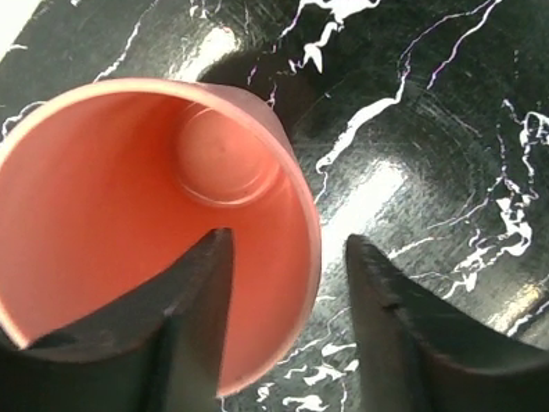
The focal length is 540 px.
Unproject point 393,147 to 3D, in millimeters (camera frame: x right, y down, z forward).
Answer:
(56, -28, 252)

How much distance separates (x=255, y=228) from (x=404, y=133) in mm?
83

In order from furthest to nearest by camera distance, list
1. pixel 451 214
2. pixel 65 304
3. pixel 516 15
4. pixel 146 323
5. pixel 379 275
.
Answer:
pixel 451 214 > pixel 516 15 > pixel 65 304 > pixel 379 275 > pixel 146 323

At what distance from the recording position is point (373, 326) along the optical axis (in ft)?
0.325

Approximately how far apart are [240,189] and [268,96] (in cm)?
4.5

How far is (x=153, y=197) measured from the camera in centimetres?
23.0

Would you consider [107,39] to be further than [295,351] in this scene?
No

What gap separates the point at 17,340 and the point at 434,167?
0.187 m

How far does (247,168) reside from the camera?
0.252 meters

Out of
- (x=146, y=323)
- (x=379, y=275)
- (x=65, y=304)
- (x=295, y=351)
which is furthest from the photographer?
(x=295, y=351)

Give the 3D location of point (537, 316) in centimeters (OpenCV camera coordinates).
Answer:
(13.5, 5.7, 27.4)

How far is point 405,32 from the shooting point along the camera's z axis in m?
0.236

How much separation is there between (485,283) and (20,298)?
0.701ft

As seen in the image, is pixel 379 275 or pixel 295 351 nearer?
pixel 379 275

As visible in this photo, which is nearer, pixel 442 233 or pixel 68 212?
pixel 68 212

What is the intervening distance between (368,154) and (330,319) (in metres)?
0.089

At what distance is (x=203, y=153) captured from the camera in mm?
251

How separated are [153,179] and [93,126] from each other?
0.073m

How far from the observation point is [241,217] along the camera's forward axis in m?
0.248

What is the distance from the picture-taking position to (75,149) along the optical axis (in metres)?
0.162

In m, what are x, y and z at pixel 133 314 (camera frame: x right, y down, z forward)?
(-0.023, 0.017, 0.089)

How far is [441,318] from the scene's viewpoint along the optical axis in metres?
0.087

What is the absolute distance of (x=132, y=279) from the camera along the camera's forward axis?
190 millimetres
